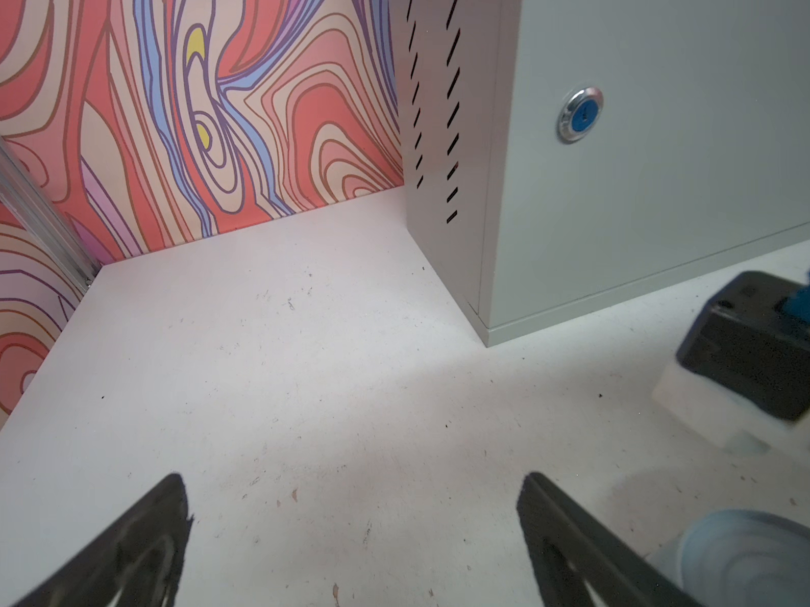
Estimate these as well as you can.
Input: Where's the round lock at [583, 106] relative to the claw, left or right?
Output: right
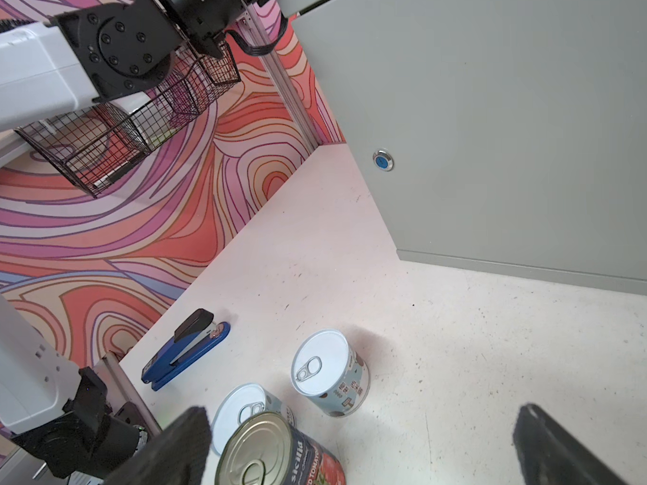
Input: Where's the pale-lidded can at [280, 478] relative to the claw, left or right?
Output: left
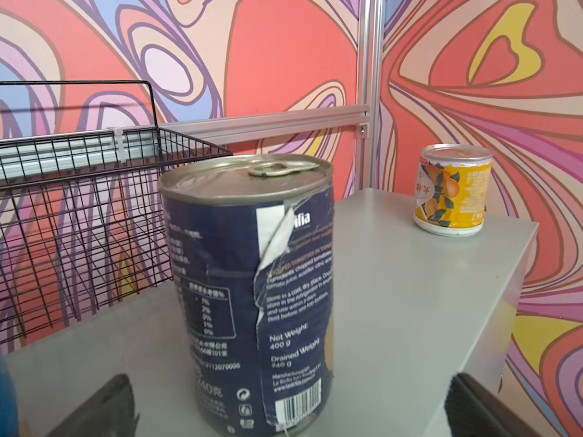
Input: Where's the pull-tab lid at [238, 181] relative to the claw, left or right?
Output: left
